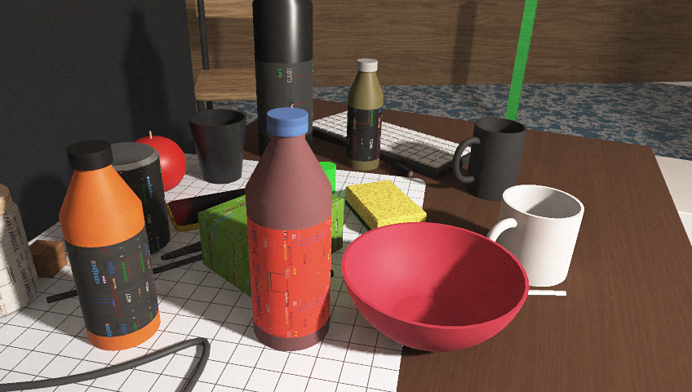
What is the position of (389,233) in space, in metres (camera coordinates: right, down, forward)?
(0.044, 0.037, 0.515)

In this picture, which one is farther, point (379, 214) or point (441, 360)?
point (379, 214)

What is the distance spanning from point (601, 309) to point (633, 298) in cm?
4.6

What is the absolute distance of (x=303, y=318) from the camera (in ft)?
1.39

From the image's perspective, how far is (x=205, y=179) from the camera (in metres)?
0.73

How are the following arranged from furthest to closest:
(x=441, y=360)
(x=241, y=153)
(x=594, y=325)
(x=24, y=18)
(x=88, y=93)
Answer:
(x=88, y=93)
(x=24, y=18)
(x=241, y=153)
(x=594, y=325)
(x=441, y=360)

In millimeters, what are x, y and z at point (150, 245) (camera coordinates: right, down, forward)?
(-209, 53, 549)

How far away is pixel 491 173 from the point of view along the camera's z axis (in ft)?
2.29

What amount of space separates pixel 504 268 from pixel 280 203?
229 mm

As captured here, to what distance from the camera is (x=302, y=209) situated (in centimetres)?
37.8

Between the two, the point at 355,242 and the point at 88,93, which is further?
the point at 88,93

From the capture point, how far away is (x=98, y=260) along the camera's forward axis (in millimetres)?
390

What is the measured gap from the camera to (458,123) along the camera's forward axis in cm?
101.8

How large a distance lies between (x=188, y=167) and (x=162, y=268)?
27.6 centimetres

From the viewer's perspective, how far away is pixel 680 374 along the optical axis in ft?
1.41

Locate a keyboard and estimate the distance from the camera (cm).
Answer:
[399,146], 84.4 cm

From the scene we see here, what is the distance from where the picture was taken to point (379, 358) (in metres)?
0.43

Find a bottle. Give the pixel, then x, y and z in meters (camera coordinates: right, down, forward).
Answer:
[108,251], at (-0.180, 0.042, 0.389)

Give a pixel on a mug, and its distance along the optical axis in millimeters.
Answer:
(538, 234), 509 millimeters

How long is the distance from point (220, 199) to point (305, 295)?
0.964ft

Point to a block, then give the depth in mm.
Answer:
(48,257), 509 mm
